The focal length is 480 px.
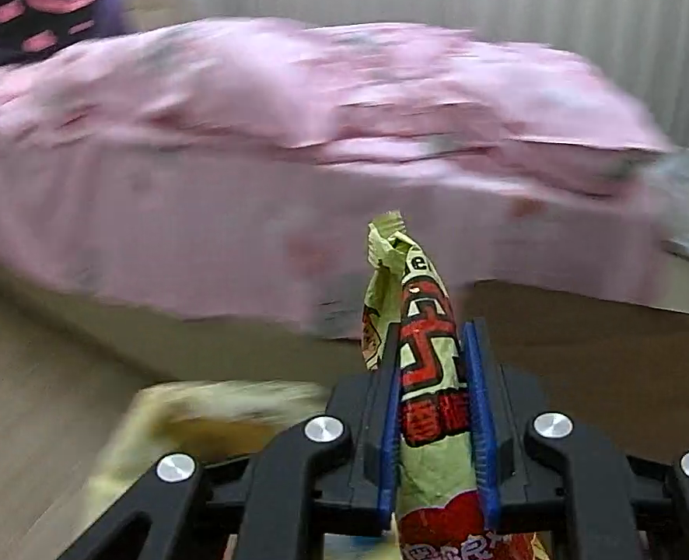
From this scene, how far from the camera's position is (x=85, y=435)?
872mm

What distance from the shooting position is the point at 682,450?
0.271m

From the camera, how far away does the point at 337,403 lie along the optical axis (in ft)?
0.308

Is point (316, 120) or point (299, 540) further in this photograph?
point (316, 120)

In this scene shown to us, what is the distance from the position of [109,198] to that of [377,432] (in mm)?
837

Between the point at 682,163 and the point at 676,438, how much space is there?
5.911 feet

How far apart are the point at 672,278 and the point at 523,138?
53.43 inches

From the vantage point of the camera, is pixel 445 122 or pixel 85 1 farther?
pixel 85 1

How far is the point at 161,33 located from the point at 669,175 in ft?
6.038

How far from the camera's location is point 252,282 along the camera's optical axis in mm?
729

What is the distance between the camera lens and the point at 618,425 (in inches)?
11.72

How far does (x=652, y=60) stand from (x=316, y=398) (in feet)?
7.308

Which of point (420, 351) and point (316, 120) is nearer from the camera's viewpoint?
point (420, 351)

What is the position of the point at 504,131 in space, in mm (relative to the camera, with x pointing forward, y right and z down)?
(530, 190, -178)

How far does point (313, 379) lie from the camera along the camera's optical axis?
2.554ft

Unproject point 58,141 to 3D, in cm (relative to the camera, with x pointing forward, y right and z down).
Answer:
(77.9, -56.7, -24.0)

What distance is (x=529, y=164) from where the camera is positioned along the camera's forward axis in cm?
52.5

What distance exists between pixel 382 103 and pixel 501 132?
0.588 ft

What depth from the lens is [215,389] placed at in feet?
1.110

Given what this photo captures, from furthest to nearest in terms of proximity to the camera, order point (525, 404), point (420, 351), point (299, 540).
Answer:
point (420, 351) → point (525, 404) → point (299, 540)

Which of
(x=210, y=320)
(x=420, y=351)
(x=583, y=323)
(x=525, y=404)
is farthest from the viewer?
(x=210, y=320)

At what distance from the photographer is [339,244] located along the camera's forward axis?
0.638 metres

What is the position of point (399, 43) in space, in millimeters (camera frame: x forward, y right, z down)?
(913, 103, -496)
